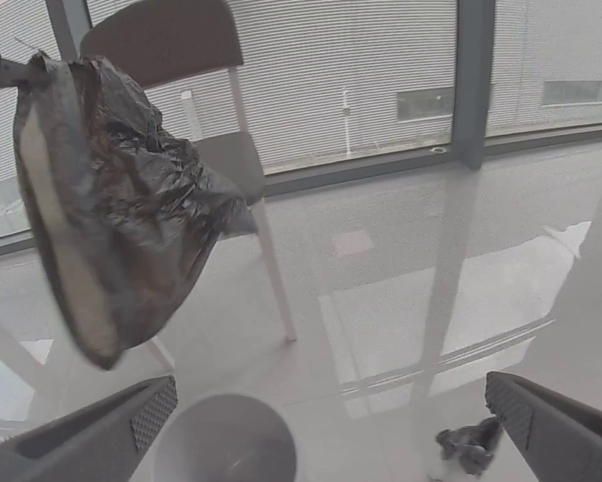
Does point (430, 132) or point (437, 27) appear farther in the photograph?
point (430, 132)

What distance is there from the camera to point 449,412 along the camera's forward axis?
2.009ft

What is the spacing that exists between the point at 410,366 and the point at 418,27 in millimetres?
1227

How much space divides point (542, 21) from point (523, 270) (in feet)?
3.954

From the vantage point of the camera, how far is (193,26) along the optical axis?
0.663 metres

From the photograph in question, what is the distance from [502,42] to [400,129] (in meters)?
0.624

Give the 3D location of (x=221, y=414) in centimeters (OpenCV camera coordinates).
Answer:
(-13.6, 29.0, 51.3)

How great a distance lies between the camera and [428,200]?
3.983 feet

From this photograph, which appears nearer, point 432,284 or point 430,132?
point 432,284

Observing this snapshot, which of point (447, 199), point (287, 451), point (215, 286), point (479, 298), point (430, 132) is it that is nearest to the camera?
point (287, 451)

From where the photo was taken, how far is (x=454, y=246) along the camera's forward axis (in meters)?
0.998

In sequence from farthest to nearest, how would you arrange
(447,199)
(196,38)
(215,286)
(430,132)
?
(430,132), (447,199), (215,286), (196,38)

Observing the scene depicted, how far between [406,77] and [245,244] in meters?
0.943

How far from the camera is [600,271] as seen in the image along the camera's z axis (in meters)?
0.784

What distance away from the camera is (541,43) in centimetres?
113.9

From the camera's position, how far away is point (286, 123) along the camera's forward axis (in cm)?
128.2

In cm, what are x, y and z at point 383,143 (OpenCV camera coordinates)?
(36.7, -43.5, 139.5)

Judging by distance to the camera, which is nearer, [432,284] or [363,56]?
[432,284]

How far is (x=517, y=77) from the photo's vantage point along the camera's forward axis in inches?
48.67

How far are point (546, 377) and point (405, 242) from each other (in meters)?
0.586

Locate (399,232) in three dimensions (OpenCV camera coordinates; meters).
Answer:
(0.338, -0.027, 1.090)

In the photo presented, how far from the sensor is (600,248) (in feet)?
2.787

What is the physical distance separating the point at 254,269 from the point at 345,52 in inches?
34.67
